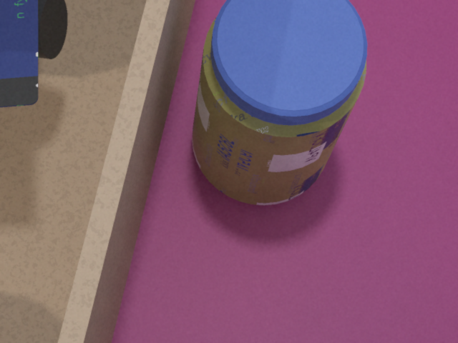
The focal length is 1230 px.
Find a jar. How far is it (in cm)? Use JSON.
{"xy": [275, 94], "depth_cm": 51.0}
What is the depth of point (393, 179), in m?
0.643
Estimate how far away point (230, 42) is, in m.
0.515
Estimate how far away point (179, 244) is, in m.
0.624
